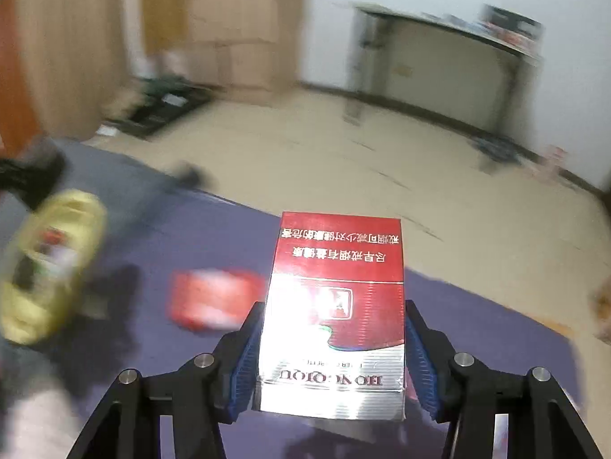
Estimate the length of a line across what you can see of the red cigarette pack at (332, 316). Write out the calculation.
Real size ≈ 5.3 cm
Edges: (265, 312), (404, 321)
Size in the image = √((404 - 265)² + (321 - 312)²) = 139 px
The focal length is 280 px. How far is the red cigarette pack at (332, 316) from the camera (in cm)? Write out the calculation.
Distance = focal length · real size / size in the image = 280 · 5.3 / 139 = 10.7 cm
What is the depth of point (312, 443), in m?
0.235
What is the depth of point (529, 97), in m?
1.309
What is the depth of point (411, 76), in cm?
165.0
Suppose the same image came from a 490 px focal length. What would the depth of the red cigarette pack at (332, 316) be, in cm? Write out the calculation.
Distance = focal length · real size / size in the image = 490 · 5.3 / 139 = 18.7 cm
